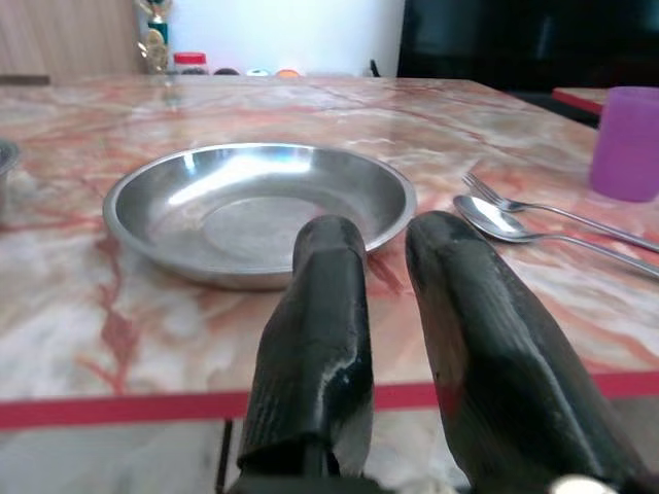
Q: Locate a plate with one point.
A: (x=256, y=211)
